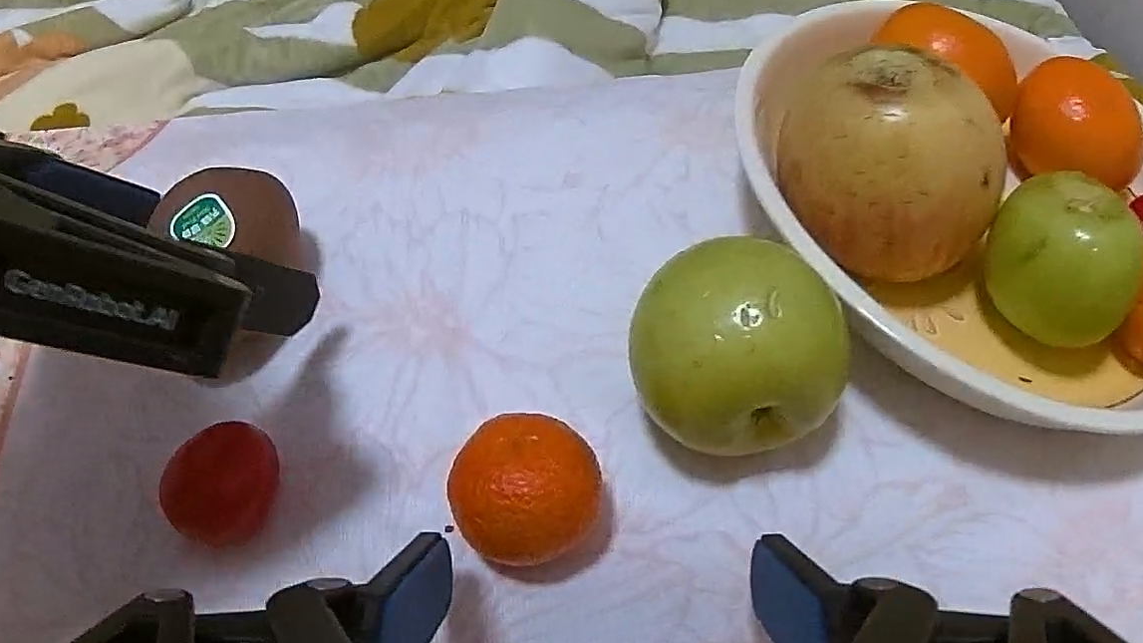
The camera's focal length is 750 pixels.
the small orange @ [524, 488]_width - 3.5 cm.
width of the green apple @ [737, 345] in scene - 5.3 cm.
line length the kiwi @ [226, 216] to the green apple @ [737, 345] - 14.5 cm.
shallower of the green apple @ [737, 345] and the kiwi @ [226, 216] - The green apple.
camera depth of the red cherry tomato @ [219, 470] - 16.9 cm.
